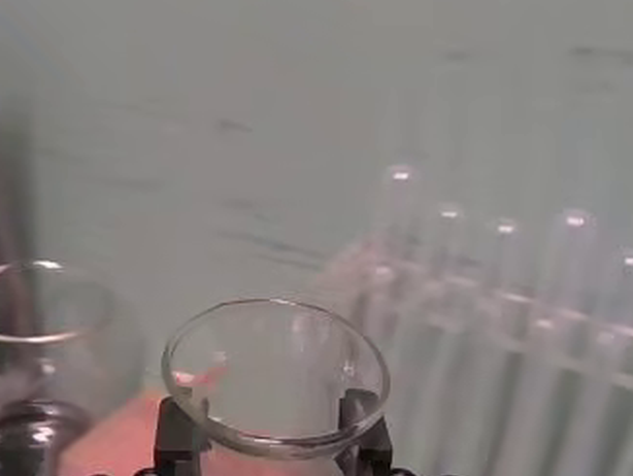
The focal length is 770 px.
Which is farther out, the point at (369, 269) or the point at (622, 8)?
The point at (369, 269) is the more distant one.
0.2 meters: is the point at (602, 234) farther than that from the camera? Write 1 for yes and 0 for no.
1
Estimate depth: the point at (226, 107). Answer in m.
Looks like 0.403 meters.
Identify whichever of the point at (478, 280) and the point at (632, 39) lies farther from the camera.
The point at (478, 280) sits farther back.
